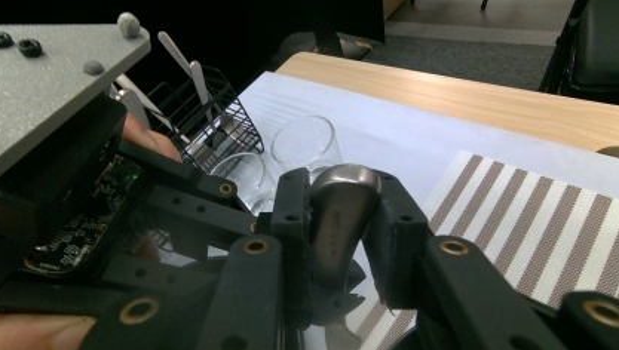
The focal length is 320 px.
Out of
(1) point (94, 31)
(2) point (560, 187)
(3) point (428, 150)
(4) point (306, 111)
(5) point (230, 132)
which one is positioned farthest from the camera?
(4) point (306, 111)

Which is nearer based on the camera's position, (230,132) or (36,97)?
(36,97)

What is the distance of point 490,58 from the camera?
1.382 metres

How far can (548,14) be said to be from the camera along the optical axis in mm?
1436

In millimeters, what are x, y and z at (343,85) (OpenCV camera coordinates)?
(59, -155, 557)

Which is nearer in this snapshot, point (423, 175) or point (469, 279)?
point (469, 279)

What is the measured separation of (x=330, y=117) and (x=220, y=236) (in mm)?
376

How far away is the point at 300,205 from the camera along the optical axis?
0.084 metres

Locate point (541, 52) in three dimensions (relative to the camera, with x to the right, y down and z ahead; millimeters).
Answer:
(941, -498, 1310)

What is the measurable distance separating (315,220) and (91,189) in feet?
0.263

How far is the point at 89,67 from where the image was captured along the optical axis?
77mm

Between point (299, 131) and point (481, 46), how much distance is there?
1.419 m

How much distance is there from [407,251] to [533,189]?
31.6 centimetres

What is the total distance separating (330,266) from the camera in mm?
100

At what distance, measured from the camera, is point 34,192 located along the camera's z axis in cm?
7.5

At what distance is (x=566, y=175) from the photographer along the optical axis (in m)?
0.320

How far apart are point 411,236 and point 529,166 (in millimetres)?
334

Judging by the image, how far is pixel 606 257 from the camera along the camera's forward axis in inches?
10.56

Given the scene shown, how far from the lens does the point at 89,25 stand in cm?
8.8

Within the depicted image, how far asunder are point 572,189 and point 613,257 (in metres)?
0.070

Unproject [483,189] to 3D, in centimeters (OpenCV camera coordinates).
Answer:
(18.2, 1.5, 33.9)

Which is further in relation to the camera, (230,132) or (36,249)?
(230,132)

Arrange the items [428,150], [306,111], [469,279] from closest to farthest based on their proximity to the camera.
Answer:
[469,279], [428,150], [306,111]
